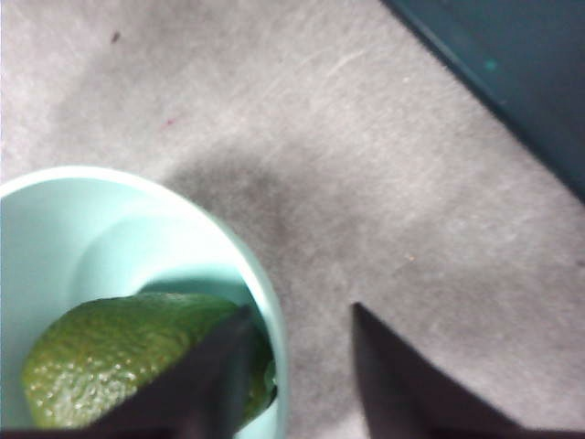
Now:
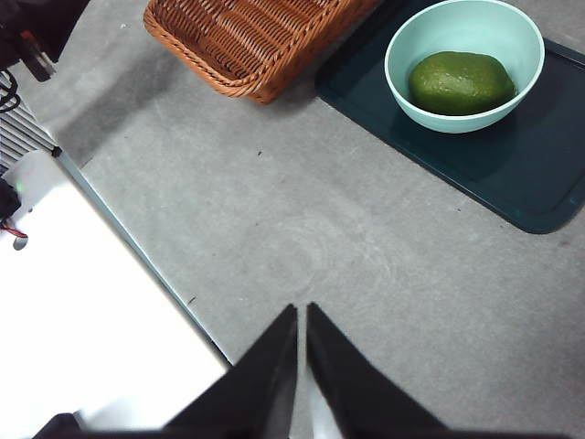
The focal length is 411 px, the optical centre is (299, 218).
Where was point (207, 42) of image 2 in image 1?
out of view
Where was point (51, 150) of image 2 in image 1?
out of view
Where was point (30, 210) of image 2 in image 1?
out of view
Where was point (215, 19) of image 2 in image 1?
out of view
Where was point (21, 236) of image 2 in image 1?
out of view
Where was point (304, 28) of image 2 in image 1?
out of view
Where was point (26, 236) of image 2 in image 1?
out of view
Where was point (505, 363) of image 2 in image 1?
out of view
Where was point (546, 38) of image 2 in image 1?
out of view
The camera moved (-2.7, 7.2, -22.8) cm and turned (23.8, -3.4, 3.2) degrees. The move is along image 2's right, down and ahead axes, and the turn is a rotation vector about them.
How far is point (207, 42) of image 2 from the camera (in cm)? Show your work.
Match in image 1: out of view, so can't triangulate
Depth by eye ≈ 48.1 cm
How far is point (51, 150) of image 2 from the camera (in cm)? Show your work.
Match in image 1: out of view, so can't triangulate
Depth by eye ≈ 50.7 cm
